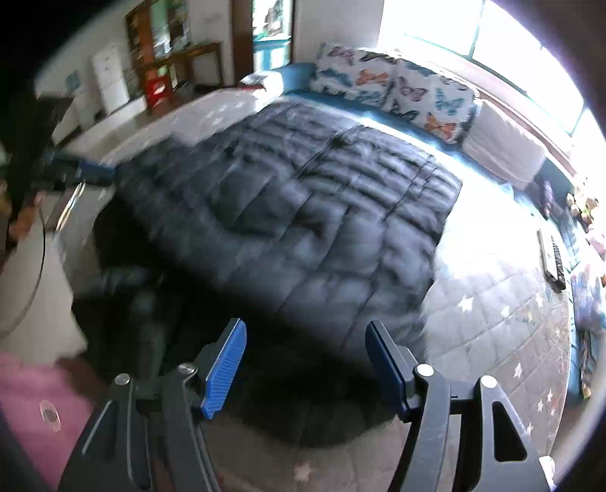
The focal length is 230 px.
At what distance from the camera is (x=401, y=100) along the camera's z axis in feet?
3.518

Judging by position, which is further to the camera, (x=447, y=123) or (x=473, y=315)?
(x=447, y=123)

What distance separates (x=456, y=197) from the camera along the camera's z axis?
0.953ft

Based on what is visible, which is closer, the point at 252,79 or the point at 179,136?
the point at 179,136

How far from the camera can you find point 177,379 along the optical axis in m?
0.064

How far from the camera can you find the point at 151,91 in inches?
64.58

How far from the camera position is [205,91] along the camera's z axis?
6.071ft

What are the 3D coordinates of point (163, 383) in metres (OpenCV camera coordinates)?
(-0.049, 0.044, 0.061)

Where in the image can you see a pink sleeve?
(34, 389)

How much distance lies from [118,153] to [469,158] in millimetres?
1609

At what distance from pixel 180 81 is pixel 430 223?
2826mm

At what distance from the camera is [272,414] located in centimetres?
15.8

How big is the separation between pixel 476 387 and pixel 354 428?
0.140 metres

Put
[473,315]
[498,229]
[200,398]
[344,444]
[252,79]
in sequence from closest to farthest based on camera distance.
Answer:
[200,398]
[344,444]
[473,315]
[498,229]
[252,79]

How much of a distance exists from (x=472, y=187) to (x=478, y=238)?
156 mm

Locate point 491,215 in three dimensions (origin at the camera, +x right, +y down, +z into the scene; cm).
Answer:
(35.6, -8.1, 33.3)

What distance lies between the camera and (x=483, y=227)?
1.012 feet

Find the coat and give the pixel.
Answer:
[303, 212]

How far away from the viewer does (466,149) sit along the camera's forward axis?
102.1 cm
